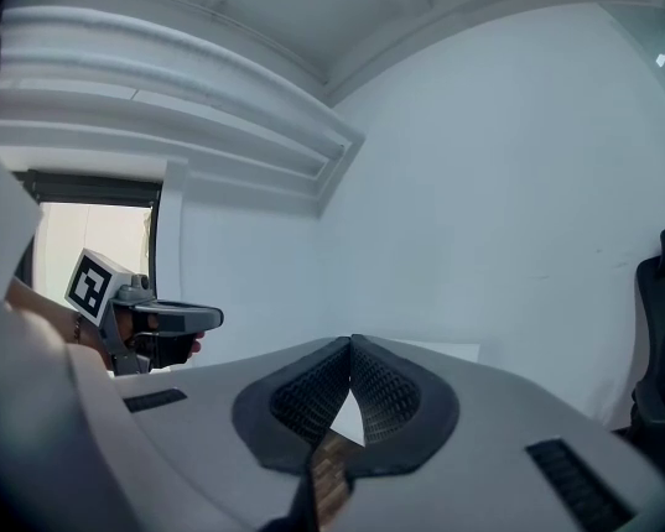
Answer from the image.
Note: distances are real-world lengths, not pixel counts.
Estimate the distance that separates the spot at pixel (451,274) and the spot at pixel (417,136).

749 mm.

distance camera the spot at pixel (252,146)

1017 mm.

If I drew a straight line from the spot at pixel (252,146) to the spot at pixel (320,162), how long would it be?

522 mm.

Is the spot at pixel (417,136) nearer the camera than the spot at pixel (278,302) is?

Yes.

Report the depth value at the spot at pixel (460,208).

711 mm.

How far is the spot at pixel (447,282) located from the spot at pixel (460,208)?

355 mm.

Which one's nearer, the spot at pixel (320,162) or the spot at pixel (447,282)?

The spot at pixel (447,282).

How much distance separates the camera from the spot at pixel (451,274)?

772 mm.

